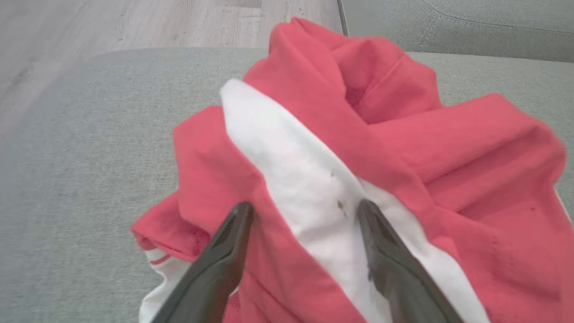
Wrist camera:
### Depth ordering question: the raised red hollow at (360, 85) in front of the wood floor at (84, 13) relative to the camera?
yes

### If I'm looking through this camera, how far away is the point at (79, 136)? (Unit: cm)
approx. 22.5 cm

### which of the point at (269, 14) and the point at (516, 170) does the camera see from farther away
the point at (269, 14)

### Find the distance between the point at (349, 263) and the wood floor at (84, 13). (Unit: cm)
approx. 123.4 cm

